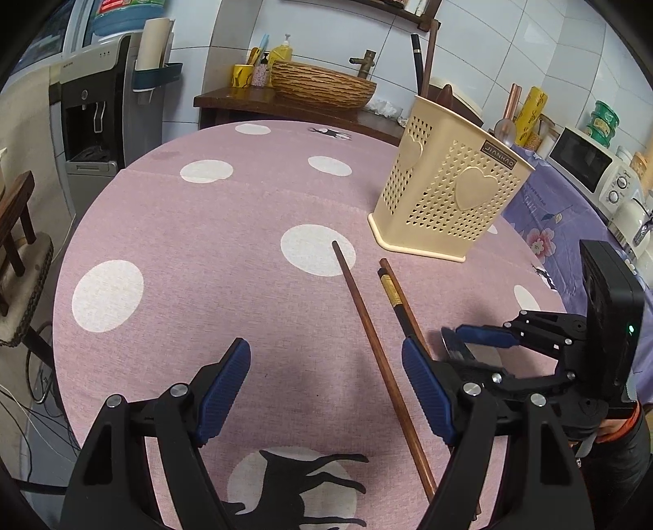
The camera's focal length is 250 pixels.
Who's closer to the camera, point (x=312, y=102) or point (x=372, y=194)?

Point (x=372, y=194) is closer.

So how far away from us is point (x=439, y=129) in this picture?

It's 163 millimetres away.

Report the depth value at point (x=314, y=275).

Roughly 208 millimetres from the viewpoint.

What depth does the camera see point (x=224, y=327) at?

About 155 millimetres from the camera.

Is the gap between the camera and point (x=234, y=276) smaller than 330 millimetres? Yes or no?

yes

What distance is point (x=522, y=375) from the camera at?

Roughly 192 millimetres.

